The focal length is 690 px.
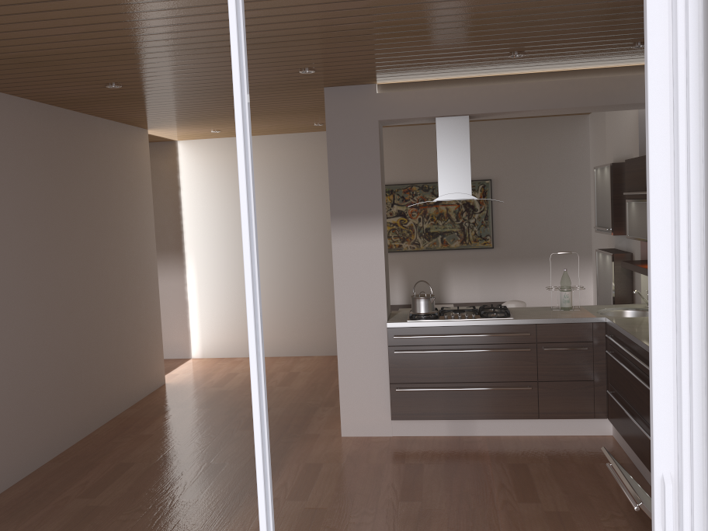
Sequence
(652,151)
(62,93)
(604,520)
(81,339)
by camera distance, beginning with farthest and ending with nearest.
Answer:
(81,339)
(62,93)
(604,520)
(652,151)

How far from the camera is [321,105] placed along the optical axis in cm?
611

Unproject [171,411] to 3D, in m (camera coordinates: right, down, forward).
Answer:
(-1.68, 1.34, 6.33)

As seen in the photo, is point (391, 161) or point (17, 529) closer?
point (17, 529)

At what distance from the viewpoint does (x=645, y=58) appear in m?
1.73

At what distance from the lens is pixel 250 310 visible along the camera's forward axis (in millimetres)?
1866

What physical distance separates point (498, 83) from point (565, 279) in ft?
5.23

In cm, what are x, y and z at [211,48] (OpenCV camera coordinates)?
(-79, -120, 378)

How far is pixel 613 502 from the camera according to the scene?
4.05m

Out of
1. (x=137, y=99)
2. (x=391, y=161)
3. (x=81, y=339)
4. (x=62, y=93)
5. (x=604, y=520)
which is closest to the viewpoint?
(x=604, y=520)

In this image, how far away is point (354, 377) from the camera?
5360mm

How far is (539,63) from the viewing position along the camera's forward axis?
184 inches

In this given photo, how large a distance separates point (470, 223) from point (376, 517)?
4647 mm

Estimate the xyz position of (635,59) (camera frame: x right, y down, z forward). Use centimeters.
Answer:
(192, -141, 471)

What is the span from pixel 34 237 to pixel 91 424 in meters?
1.73

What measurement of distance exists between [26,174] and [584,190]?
5785 mm

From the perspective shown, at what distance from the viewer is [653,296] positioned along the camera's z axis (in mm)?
1764

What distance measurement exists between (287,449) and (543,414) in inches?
75.8

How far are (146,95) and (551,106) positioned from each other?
3002 millimetres

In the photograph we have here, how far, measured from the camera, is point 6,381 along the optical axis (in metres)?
4.68

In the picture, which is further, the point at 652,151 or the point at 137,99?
the point at 137,99

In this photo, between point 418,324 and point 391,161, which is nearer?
point 418,324

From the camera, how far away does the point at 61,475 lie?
15.9ft
